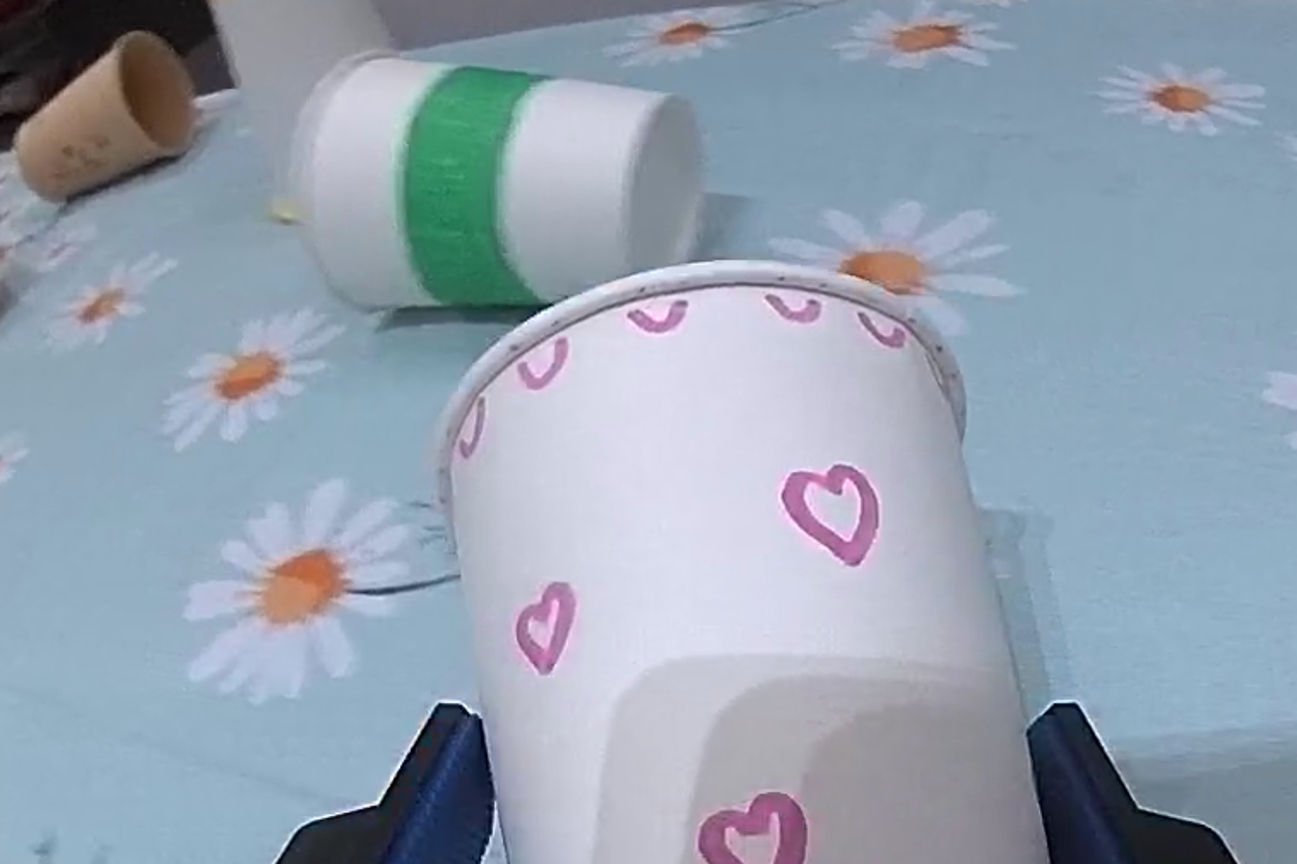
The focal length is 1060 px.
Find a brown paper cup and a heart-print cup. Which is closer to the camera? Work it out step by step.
Brown paper cup: at (124, 113), depth ≈ 42.6 cm
Heart-print cup: at (769, 816), depth ≈ 8.6 cm
Depths: 8.6 < 42.6
Closer to the camera: heart-print cup
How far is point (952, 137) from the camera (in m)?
0.307
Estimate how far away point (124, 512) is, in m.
0.258
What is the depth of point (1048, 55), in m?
0.337
